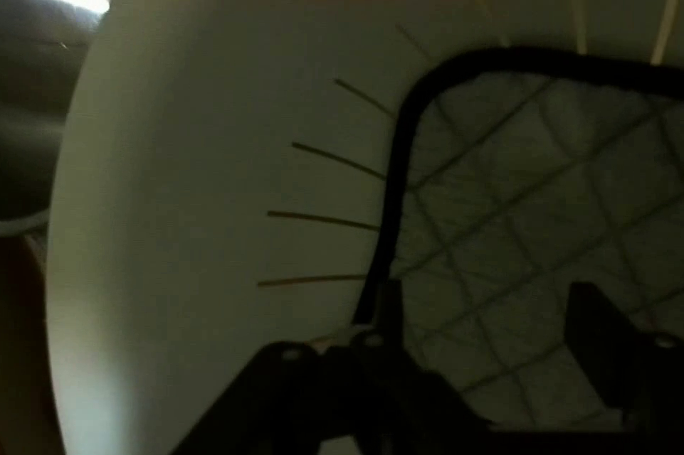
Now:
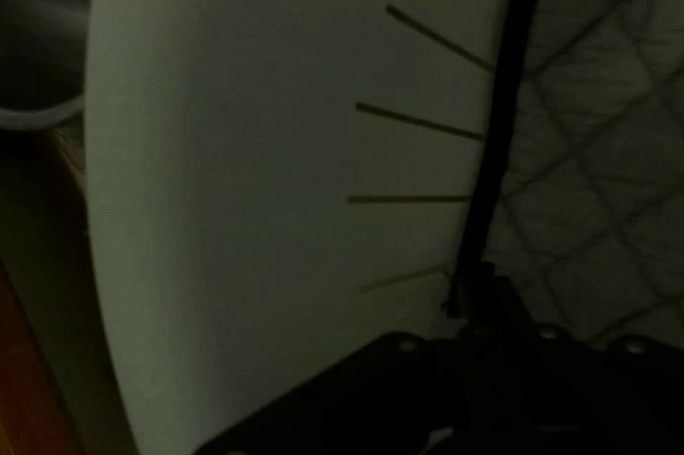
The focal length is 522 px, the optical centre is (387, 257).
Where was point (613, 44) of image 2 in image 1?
[470, 175]
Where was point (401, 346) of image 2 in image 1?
on the gripper
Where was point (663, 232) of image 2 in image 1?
[506, 318]
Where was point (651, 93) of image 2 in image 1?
[497, 214]
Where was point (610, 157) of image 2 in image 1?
[469, 258]
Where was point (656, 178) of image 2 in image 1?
[501, 277]
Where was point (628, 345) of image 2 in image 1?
on the gripper
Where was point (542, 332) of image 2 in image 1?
on the gripper
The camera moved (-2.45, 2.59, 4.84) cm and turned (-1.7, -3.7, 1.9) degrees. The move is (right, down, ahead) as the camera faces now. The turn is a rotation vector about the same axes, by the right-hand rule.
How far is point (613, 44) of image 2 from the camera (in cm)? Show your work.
Same point in image 1: (470, 175)
Lens distortion: small
Without the rotation = (470, 175) rotated by (1.7, 3.7, -1.9) degrees = (502, 155)
Disparity in x = 502 - 613 = -111 px
Pixels from centre = 502 - 387 = 115 px
Depth = (focal length * move right - pixels from centre * move ahead) / disparity = (522 * (-2.45) - 115 * 4.84) / (-111) = (-1278.9 - 556.6) / (-111) = -1835.5 / (-111) = 16.5 cm
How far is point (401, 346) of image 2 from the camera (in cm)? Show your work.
Same point in image 1: it moves with the camera, so can't triangulate
Depth: about 11.9 cm
